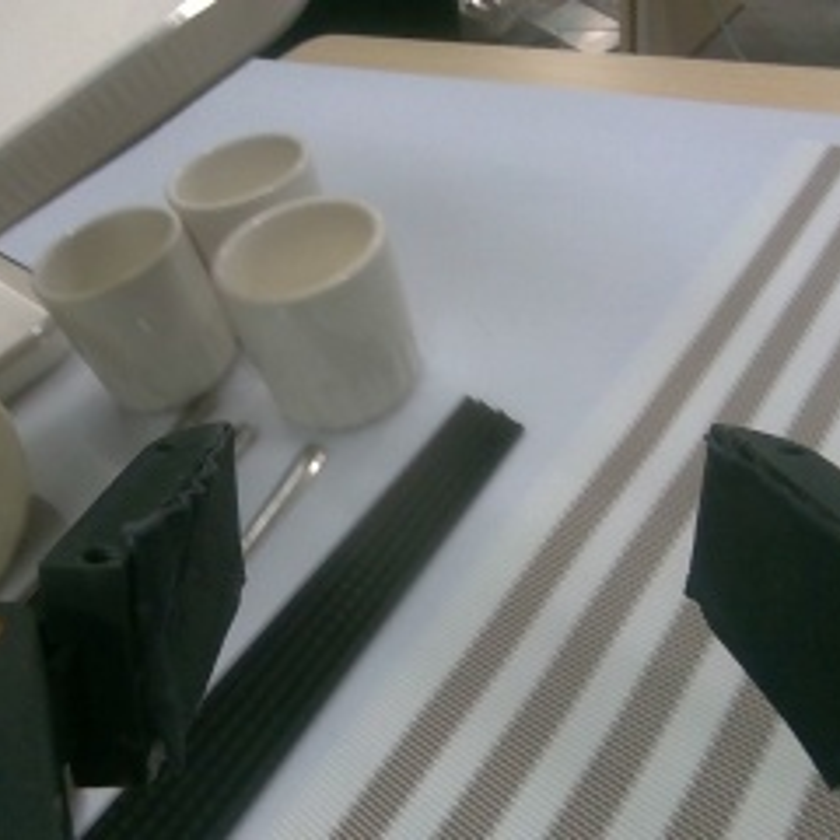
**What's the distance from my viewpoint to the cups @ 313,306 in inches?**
9.9

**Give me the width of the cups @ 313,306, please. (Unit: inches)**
2.3

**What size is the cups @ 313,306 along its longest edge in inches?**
3.5

